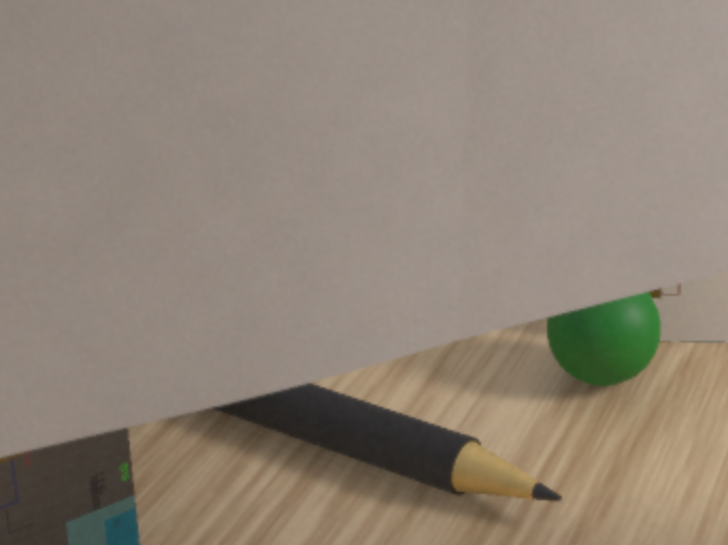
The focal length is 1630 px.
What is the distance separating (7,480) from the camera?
1.468 feet

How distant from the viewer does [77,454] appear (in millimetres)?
458

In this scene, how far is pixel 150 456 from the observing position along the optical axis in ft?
1.761

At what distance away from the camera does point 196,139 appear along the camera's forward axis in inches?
10.33

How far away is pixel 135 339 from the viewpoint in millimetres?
273

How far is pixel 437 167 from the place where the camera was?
285mm

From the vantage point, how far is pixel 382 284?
11.40 inches
